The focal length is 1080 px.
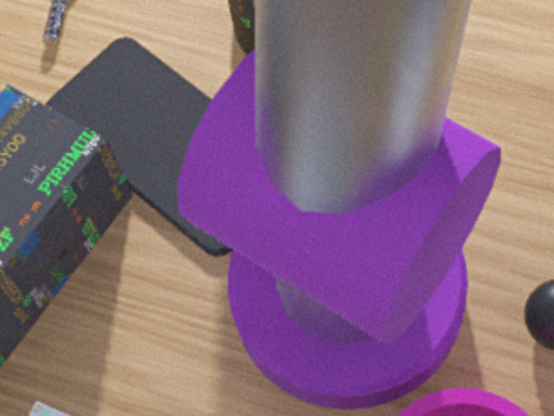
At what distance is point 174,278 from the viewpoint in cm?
63.5

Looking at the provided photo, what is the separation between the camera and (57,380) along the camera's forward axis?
615 millimetres

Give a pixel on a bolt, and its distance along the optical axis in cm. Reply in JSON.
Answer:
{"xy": [59, 2], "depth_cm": 71.3}

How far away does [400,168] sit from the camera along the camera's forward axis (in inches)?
16.54

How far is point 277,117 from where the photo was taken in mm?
408

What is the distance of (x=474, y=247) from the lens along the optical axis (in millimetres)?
627

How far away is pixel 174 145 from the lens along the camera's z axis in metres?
0.664

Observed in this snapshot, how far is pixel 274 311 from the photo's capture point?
1.916 feet
